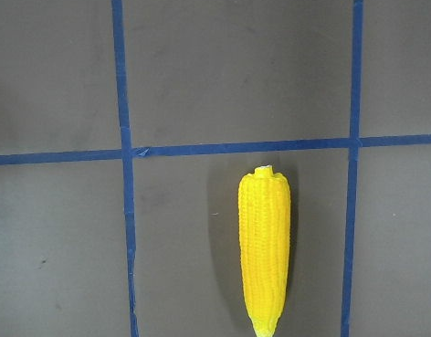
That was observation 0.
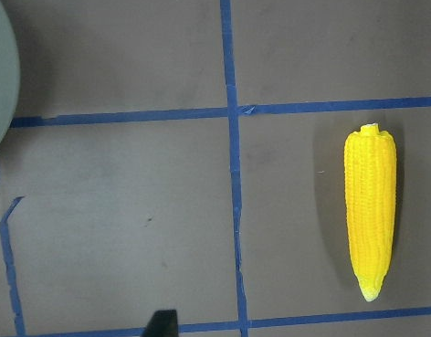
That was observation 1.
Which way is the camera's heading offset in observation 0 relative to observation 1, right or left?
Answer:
right
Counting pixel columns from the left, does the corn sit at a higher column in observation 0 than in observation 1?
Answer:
no
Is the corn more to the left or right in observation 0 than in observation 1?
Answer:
left
